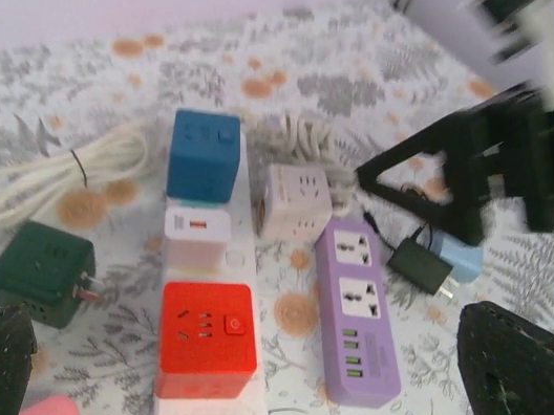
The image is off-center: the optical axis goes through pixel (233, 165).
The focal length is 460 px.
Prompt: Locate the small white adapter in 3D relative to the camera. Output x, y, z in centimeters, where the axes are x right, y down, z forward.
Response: [-2.8, 5.1, 34.1]

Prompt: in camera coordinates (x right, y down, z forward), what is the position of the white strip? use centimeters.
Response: [1.0, 8.7, 38.9]

